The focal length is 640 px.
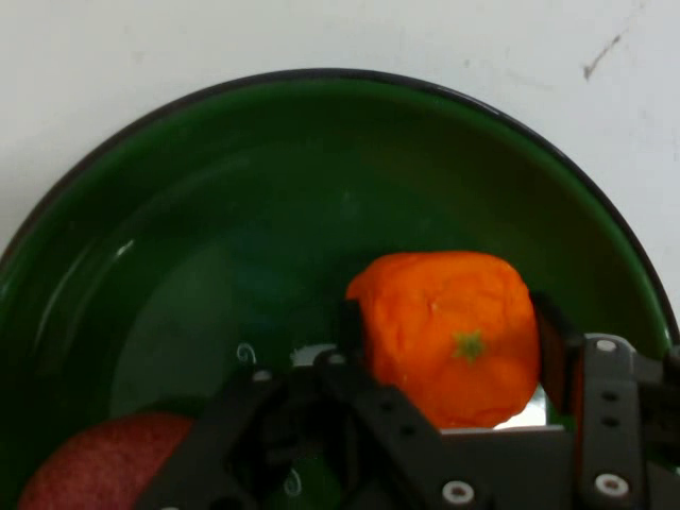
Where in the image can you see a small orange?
(446, 328)

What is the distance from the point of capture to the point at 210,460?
4.34 inches

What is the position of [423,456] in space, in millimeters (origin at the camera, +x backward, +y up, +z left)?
(-102, -32, -13)

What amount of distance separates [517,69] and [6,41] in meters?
0.167

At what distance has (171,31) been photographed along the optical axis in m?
0.208

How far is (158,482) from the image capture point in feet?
0.339

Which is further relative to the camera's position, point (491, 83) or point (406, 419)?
point (491, 83)

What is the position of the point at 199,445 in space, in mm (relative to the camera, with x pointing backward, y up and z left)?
(-115, -34, 25)

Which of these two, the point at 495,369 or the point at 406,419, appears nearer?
the point at 406,419

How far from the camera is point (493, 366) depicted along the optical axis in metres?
0.173

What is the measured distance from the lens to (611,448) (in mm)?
103

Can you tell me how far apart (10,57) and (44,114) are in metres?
0.020

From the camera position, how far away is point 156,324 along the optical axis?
0.221m

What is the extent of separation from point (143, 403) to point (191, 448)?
0.116 m

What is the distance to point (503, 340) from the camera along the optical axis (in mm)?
175

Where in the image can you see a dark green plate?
(213, 213)

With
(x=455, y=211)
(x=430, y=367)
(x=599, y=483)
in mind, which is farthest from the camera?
(x=455, y=211)

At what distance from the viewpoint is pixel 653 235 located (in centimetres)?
22.8

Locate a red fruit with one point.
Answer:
(84, 472)

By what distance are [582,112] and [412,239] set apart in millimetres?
75
